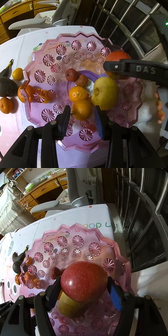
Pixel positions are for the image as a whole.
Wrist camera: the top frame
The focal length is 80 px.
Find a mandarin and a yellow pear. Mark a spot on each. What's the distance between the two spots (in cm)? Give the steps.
Mandarin: pixel (81, 110), depth ≈ 15.2 cm
Yellow pear: pixel (105, 93), depth ≈ 14.8 cm
Difference in the image plane ≈ 5.5 cm
Depth difference = 15.2 - 14.8 = 0.4 cm
Straight-line distance = √(difference in the image plane² + depth difference²) = √(5.5² + 0.4²) = 5.5 cm
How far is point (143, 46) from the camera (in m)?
0.231
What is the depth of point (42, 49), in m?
0.148
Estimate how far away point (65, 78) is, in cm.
20.5
